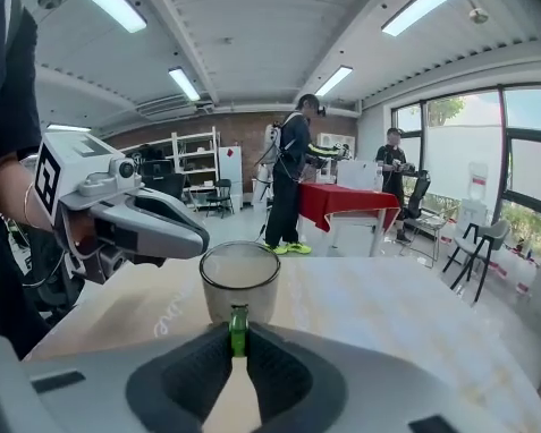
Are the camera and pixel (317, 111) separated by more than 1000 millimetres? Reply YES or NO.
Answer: YES
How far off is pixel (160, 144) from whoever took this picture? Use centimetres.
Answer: It's roughly 372.8 centimetres from the lens.
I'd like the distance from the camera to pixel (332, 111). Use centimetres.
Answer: Depth: 406.9 centimetres.
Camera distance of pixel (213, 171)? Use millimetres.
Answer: About 4118 millimetres from the camera.
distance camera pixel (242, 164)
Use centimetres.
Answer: Maybe 441.2 centimetres.
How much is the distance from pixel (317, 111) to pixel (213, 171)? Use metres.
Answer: They're about 3.163 metres apart.
